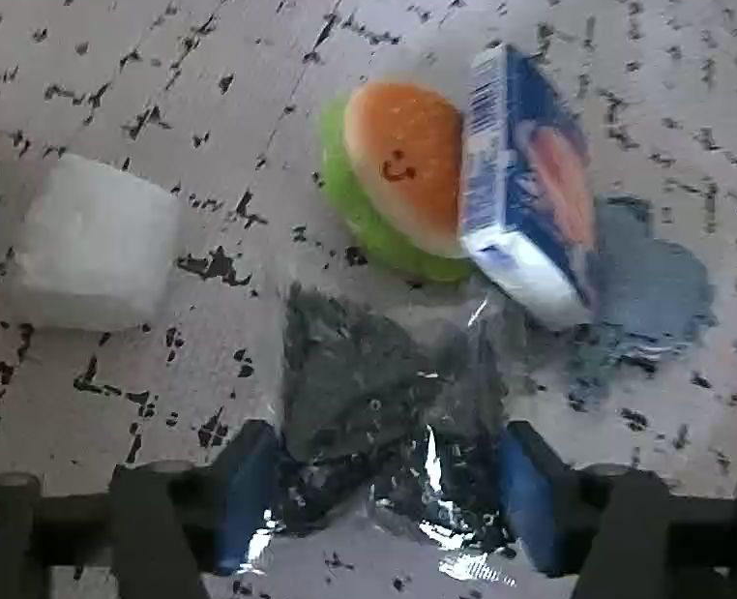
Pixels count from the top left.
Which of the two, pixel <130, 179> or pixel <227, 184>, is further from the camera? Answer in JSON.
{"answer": "pixel <227, 184>"}
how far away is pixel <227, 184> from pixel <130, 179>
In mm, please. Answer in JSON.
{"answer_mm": 39}
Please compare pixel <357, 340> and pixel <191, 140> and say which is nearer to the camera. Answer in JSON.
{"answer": "pixel <357, 340>"}
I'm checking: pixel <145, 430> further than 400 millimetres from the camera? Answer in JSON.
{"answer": false}
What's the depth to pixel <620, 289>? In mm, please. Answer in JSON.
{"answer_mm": 210}
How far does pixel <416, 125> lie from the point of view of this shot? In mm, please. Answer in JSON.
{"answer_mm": 199}
